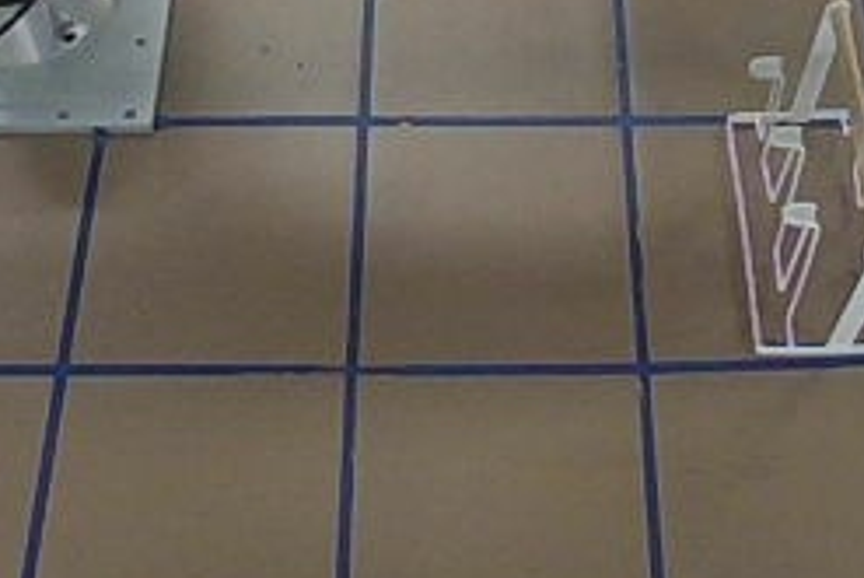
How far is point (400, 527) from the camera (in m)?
0.999
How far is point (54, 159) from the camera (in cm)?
116.0
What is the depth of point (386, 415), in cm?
104.2
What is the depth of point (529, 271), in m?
1.105
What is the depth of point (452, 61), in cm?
121.2
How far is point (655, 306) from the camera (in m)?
1.087
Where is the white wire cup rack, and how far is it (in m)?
(830, 236), 1.107 m
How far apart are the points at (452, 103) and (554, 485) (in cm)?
36.4
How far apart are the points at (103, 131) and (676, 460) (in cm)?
58.8
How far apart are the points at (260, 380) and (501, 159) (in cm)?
28.8
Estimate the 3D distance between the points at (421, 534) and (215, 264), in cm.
29.5
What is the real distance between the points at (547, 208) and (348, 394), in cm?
24.0
